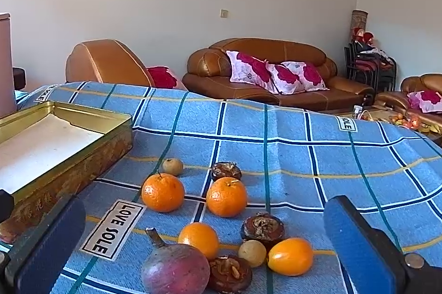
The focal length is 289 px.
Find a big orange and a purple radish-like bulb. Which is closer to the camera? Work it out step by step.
Big orange: pixel (162, 191), depth ~ 29.8 cm
Purple radish-like bulb: pixel (176, 273), depth ~ 17.7 cm
Comparison: 17.7 < 29.8
Closer: purple radish-like bulb
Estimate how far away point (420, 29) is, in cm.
310.1
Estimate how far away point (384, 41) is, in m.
3.63
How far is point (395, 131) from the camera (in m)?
0.46
